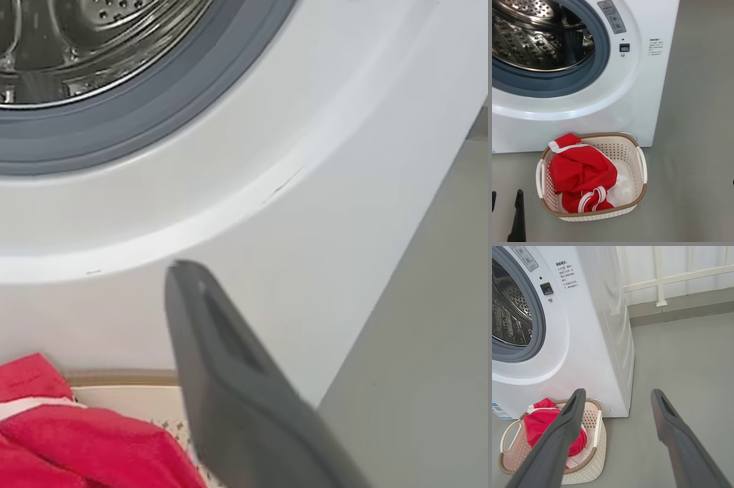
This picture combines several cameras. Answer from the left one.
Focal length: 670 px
the depth at the surface at [155, 237] (meters)? Digits only.
0.44
What depth does the camera see the surface at [9, 228] at (meters)? Digits only.
0.41
Estimate how far from the lens the surface at [62, 304] is. Answer in meters. Digits only.
0.43
How far is the surface at [291, 354] away from the surface at [9, 228] (meters)? Digits only.
0.24
